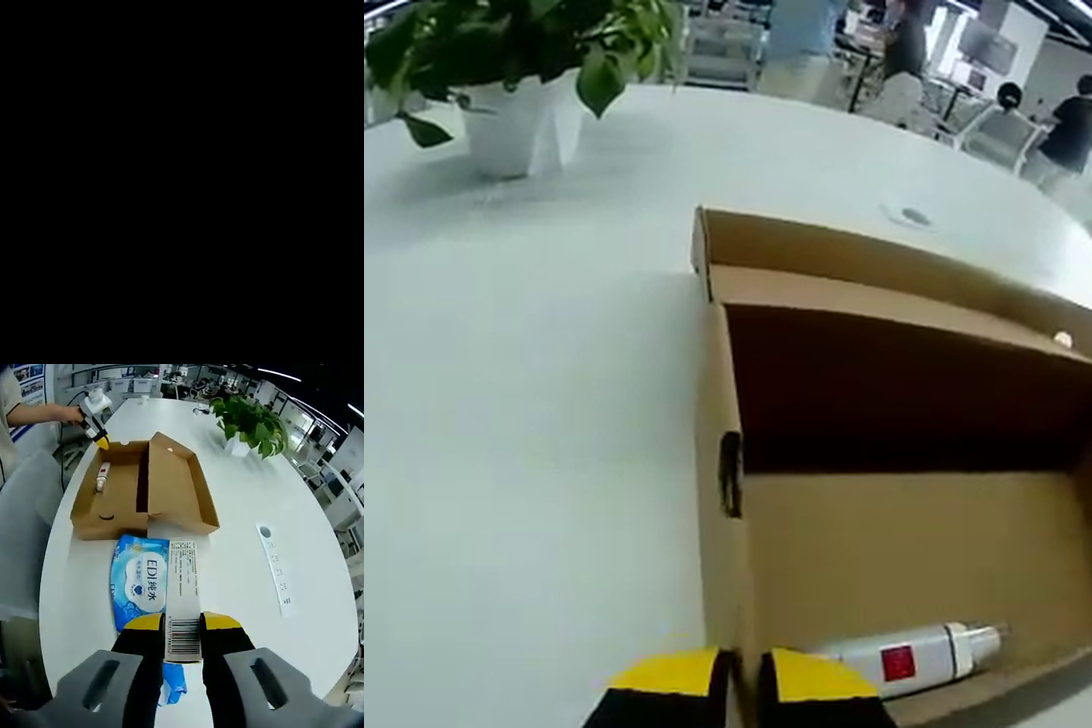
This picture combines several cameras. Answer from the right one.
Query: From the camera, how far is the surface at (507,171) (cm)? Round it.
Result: Approx. 44cm
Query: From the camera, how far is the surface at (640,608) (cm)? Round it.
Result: Approx. 17cm
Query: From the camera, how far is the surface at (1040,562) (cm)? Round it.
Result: Approx. 20cm
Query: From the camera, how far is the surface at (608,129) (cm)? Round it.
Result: Approx. 58cm
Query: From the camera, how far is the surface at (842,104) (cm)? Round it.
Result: Approx. 250cm
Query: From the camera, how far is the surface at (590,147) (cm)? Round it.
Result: Approx. 52cm
